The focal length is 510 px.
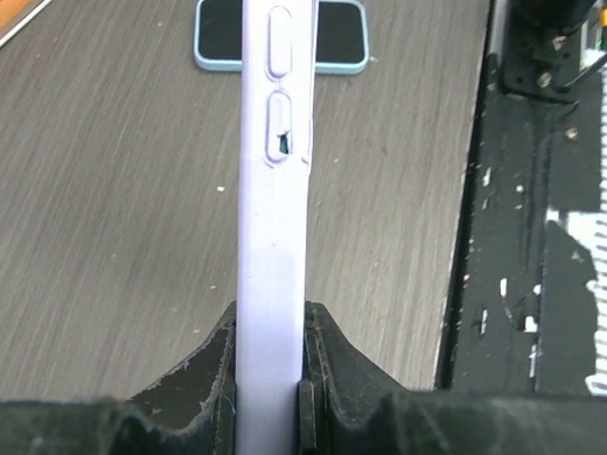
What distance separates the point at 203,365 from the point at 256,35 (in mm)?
60

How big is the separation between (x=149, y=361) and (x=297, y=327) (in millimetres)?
291

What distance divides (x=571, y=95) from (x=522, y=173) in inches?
3.67

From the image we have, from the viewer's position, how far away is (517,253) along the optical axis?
1.326 feet

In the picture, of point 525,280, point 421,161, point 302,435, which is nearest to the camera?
point 302,435

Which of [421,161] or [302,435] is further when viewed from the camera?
[421,161]

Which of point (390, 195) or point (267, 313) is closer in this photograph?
point (267, 313)

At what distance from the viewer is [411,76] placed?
0.461 m

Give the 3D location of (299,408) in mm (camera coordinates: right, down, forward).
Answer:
(-1, 32, 87)

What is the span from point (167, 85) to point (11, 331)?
0.762 feet

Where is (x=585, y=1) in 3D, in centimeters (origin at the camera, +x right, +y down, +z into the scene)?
(24.3, -19.4, 44.9)

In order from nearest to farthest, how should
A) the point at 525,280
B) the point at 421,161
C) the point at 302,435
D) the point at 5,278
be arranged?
the point at 302,435
the point at 5,278
the point at 525,280
the point at 421,161

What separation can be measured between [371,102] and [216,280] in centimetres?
20.7

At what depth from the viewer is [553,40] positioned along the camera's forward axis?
476 mm

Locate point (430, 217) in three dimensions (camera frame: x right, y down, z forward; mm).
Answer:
(101, -8, 410)

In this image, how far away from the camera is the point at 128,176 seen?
1.305ft

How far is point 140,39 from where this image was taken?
44.8 cm

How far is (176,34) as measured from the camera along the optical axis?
0.454 metres

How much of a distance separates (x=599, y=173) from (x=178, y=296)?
363 mm

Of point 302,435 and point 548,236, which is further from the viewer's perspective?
point 548,236

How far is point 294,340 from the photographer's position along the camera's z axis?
0.088m

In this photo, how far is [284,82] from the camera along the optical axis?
0.288 feet

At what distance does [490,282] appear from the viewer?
0.394 metres
